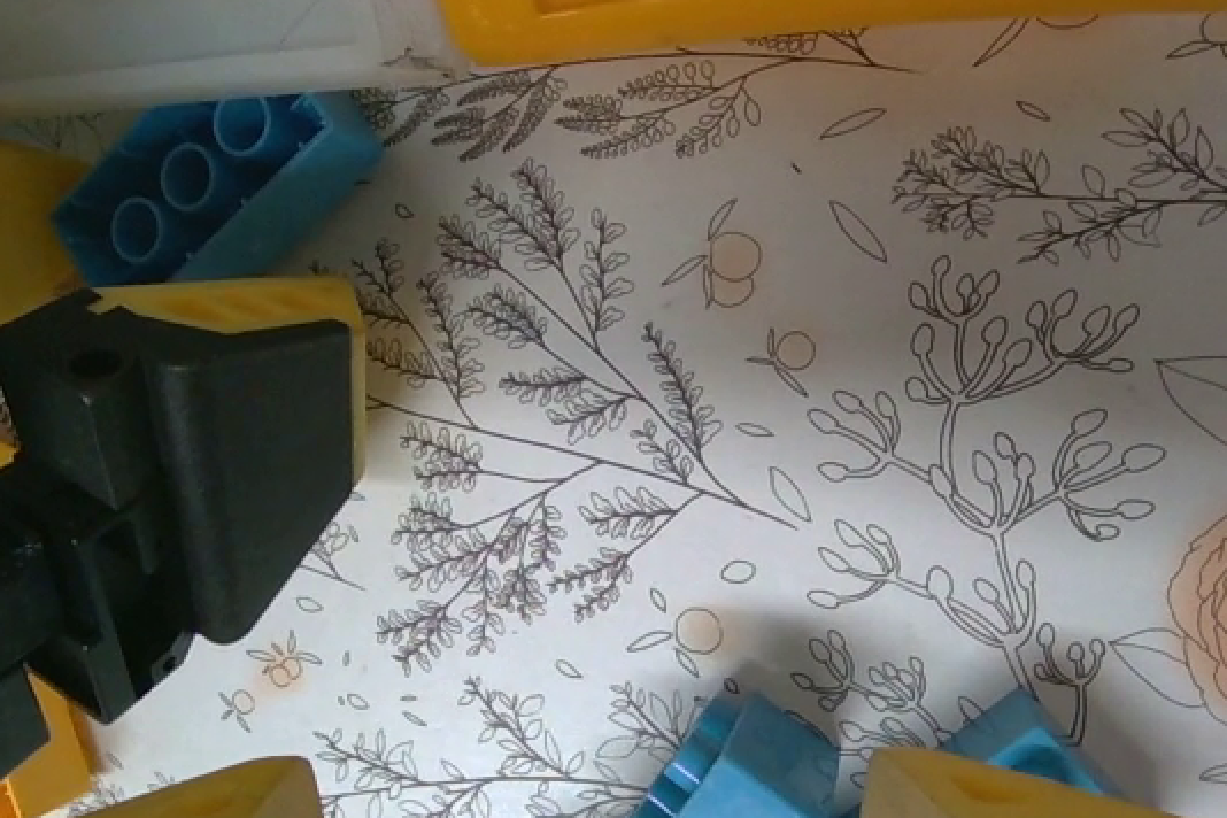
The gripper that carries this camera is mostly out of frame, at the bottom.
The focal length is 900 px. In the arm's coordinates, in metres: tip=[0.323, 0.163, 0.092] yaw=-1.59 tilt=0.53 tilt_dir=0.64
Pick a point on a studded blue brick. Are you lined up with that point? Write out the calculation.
Studded blue brick: pixel (736, 809)
Going straight down, the gripper lands at: (731, 630)
Gap right in the picture: about 0.006 m
Gap up in the picture: about -0.021 m
Picture right, in the arm's axes = (cos(yaw), sin(yaw)) = (cos(-1.59), sin(-1.59)) = (-0.019, -1.000)
Picture up, in the arm's axes = (-sin(yaw), cos(yaw)) = (1.000, -0.019)
Move = gap right * picture right + gap up * picture up = 0.006 * (-0.019, -1.000) + (-0.021) * (1.000, -0.019) = (-0.021, -0.006) m
Target = tip + move = (0.323, 0.163) + (-0.021, -0.006) = (0.302, 0.157) m
Distance to move = sqrt((-0.021)^2 + (-0.006)^2) = 0.022 m
Lined up (within 0.02 m)? 0.022 >= 0.02, so no
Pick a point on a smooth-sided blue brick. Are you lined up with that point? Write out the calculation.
Smooth-sided blue brick: pixel (210, 189)
Going straight down, the gripper lands at: (731, 630)
Gap right in the picture: about -0.094 m
Gap up in the picture: about 0.085 m
Picture right, in the arm's axes = (cos(yaw), sin(yaw)) = (cos(-1.59), sin(-1.59)) = (-0.019, -1.000)
Picture up, in the arm's axes = (-sin(yaw), cos(yaw)) = (1.000, -0.019)
Move = gap right * picture right + gap up * picture up = -0.094 * (-0.019, -1.000) + 0.085 * (1.000, -0.019) = (0.087, 0.092) m
Target = tip + move = (0.323, 0.163) + (0.087, 0.092) = (0.410, 0.255) m
Distance to move = sqrt(0.087^2 + 0.092^2) = 0.127 m
Lined up (within 0.02 m)? 0.127 >= 0.02, so no
